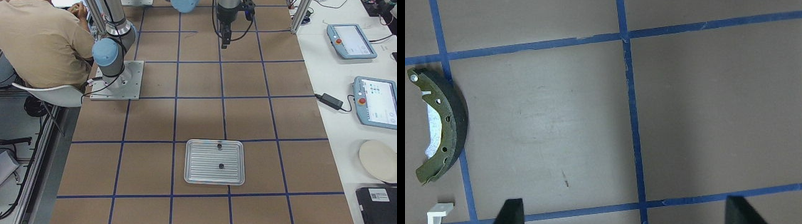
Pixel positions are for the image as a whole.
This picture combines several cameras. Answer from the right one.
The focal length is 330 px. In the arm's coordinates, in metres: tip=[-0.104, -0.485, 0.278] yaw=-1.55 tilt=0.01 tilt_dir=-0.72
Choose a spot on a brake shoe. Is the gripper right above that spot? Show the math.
Brake shoe: pixel (445, 127)
Spot straight below the gripper: (606, 105)
Error right in the image ≈ -0.212 m
Error up in the image ≈ -0.022 m
Image right, in the arm's axes = (cos(yaw), sin(yaw)) = (cos(-1.55), sin(-1.55)) = (0.021, -1.000)
Image up, in the arm's axes = (-sin(yaw), cos(yaw)) = (1.000, 0.021)
Move = error right × image right + error up × image up = -0.212 × (0.021, -1.000) + (-0.022) × (1.000, 0.021) = (-0.026, 0.212) m
Goal = tip + move = (-0.104, -0.485) + (-0.026, 0.212) = (-0.130, -0.273) m
Distance to move = √((-0.026)² + 0.212²) = 0.214 m
Lined up (within 0.02 m)? 0.214 ≥ 0.02, so no
